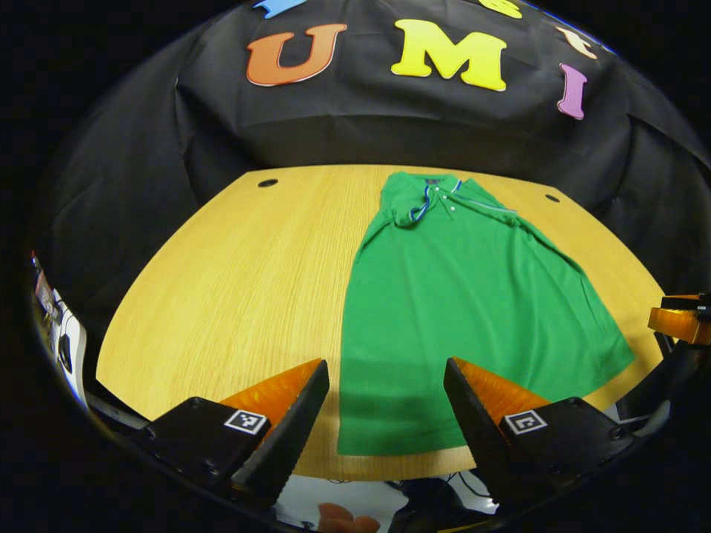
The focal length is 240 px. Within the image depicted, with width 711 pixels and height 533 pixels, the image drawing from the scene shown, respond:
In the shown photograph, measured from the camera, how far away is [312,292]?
247 mm

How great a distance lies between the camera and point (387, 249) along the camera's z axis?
293 mm

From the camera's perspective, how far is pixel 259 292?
0.248m

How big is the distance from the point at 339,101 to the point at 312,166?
23.4cm

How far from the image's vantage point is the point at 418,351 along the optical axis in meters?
0.184

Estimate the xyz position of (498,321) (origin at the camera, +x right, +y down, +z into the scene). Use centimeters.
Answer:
(13.8, 6.2, 19.6)

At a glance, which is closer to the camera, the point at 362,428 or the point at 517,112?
the point at 362,428

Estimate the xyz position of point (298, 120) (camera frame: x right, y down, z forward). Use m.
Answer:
(-0.180, -0.471, 0.545)

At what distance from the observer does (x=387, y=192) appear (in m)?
0.419

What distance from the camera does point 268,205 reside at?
1.378 ft

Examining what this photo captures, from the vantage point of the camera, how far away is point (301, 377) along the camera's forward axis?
4.61 inches

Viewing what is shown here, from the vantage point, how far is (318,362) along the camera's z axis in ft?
0.452

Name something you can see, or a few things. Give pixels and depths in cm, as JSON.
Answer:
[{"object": "green polo shirt", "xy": [451, 296], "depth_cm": 22.8}, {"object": "wooden table", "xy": [229, 296], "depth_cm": 24.4}]

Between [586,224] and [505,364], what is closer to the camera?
[505,364]

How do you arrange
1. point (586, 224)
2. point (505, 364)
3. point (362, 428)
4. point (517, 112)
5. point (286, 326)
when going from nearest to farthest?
point (362, 428)
point (505, 364)
point (286, 326)
point (586, 224)
point (517, 112)

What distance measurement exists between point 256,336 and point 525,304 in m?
0.279

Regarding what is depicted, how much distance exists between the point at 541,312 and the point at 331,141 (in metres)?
0.671

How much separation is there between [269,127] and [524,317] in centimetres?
77.5
